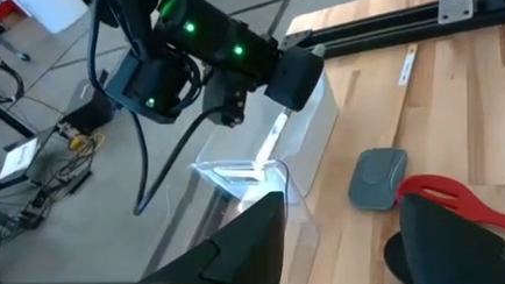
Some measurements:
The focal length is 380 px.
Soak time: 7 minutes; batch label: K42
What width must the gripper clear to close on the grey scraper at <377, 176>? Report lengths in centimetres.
5.9 cm
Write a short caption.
A black robot arm with green lights reaches over a clear container beside a wooden work surface.
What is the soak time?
7 minutes
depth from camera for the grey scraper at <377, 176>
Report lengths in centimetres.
44.7 cm
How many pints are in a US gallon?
There are 8 pints in a US gallon.
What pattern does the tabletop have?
It has a light wood grain with joined planks.
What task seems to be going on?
A robot arm handling items at a clear bin
